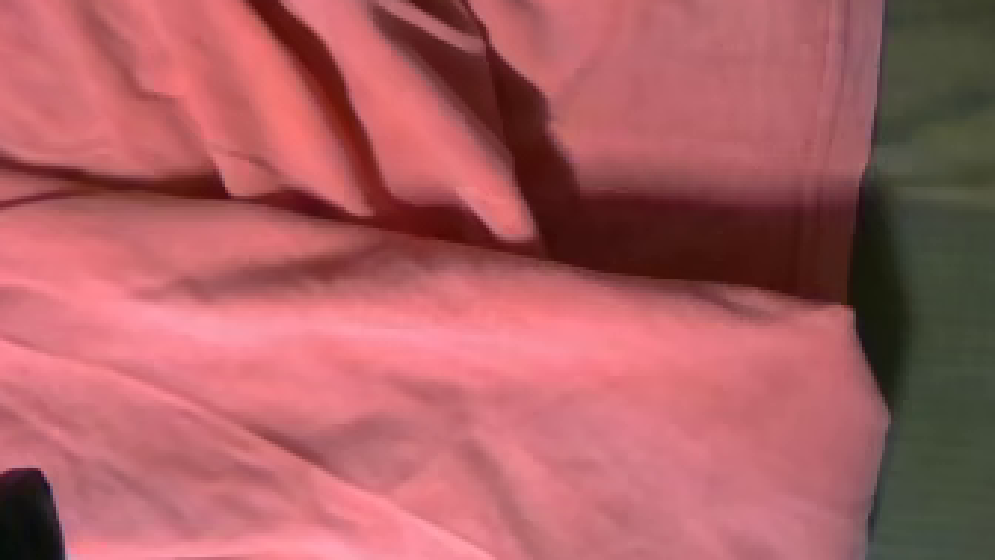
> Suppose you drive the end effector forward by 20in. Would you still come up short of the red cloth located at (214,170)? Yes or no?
No.
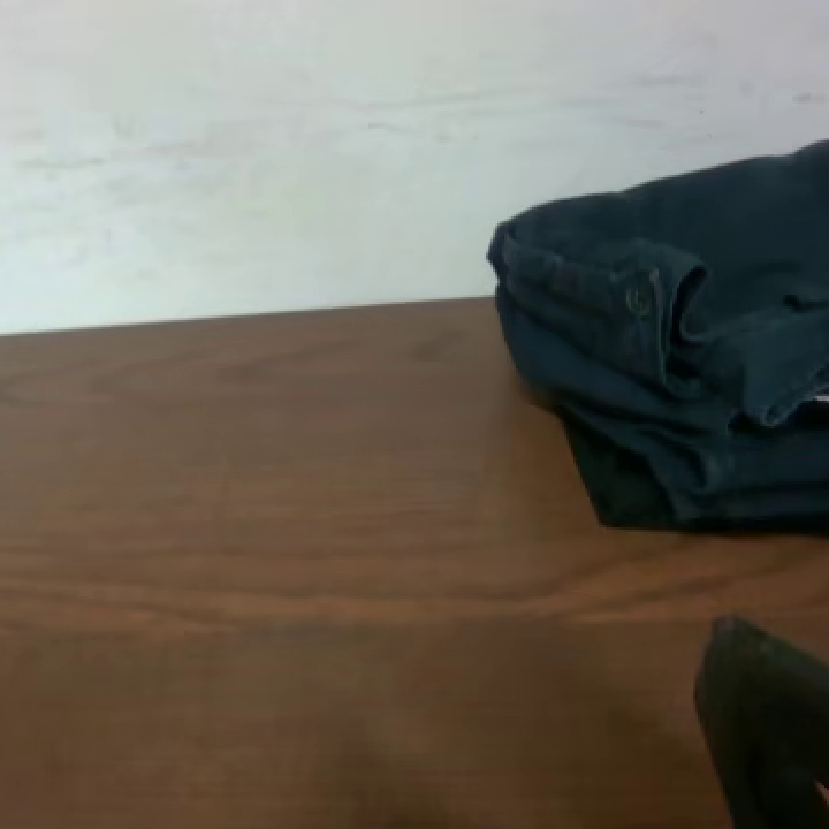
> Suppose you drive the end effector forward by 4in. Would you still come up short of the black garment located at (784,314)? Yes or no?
Yes.
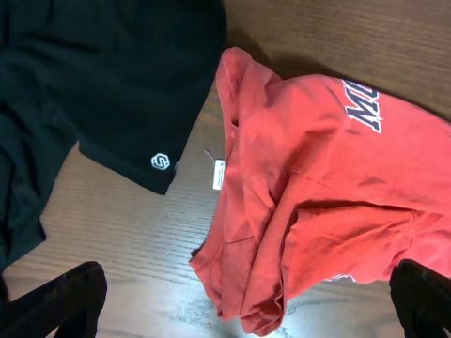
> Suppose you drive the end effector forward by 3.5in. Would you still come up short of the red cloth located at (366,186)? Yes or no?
Yes.
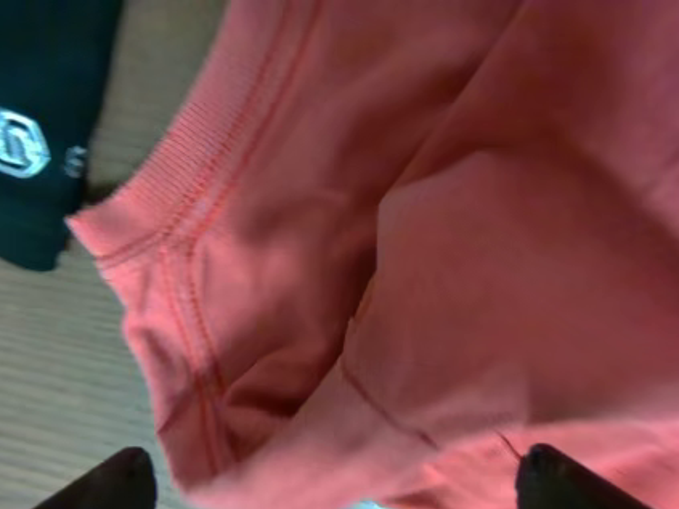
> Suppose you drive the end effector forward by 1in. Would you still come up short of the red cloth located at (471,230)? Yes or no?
Yes.
